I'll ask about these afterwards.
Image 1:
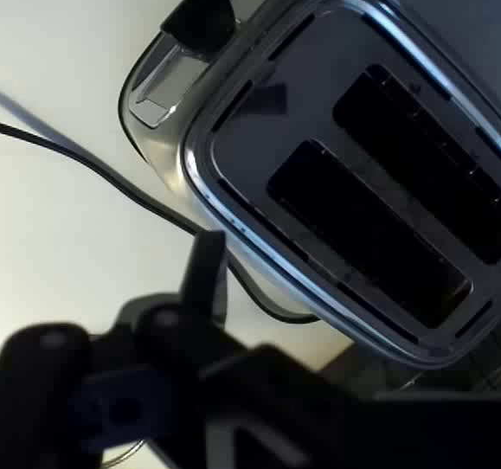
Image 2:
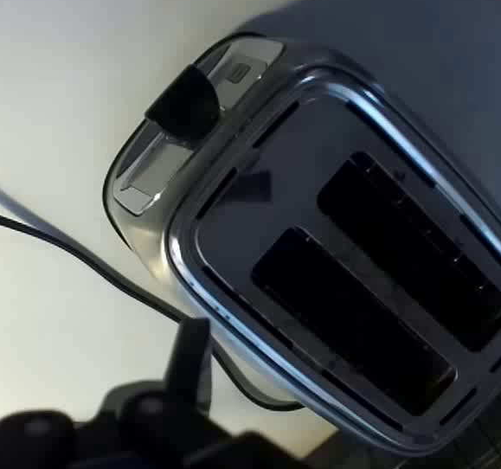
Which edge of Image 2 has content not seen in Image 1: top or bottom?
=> top
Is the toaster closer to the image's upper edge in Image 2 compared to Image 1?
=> no
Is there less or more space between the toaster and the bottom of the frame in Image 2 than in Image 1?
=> less
